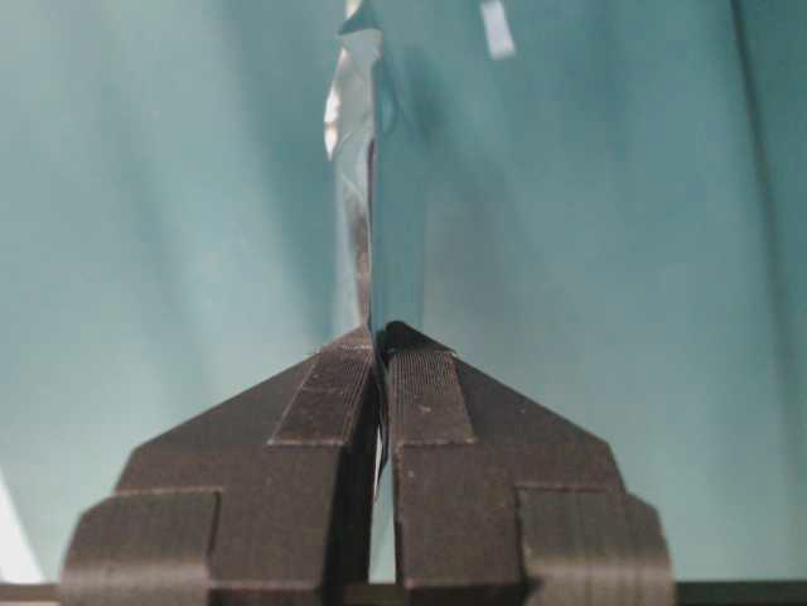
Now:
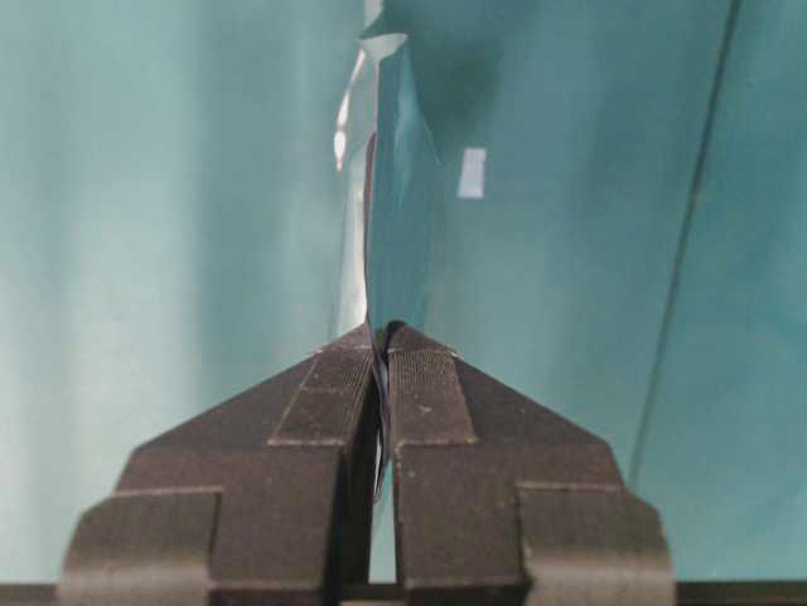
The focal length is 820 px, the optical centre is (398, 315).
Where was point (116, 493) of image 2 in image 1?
on the gripper
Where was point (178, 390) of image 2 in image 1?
[289, 331]
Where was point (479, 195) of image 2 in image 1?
[511, 52]
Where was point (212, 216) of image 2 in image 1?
[269, 151]
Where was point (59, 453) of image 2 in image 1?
hidden
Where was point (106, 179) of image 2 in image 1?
[169, 145]
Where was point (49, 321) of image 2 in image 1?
[158, 293]
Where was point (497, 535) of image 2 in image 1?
on the gripper
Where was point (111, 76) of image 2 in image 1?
[146, 48]
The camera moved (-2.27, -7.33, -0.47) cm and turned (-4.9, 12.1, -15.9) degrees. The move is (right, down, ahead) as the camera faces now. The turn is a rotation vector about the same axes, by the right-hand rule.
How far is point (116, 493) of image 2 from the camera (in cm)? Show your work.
Same point in image 1: it moves with the camera, so can't triangulate
Depth ≈ 8.1 cm
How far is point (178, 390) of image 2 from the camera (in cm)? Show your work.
Same point in image 1: (289, 331)
Lens distortion: small
With the camera's turn undone = (289, 331) rotated by (4.9, -12.1, 15.9) degrees = (116, 203)
Disparity in y = 203 - 390 = -187 px
Pixels from centre = 203 - 315 = -112 px
Depth = (focal length * move down - pixels from centre * move ahead) / disparity = (820 * (-7.33) - (-112) * (-0.47)) / (-187) = (-6010.6 - 52.64) / (-187) = -6063.24 / (-187) = 32.4 cm
